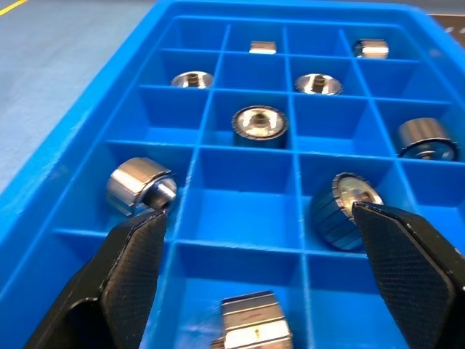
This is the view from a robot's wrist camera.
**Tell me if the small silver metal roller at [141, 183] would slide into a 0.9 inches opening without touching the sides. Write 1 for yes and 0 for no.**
0

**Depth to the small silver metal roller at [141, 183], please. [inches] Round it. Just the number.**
5

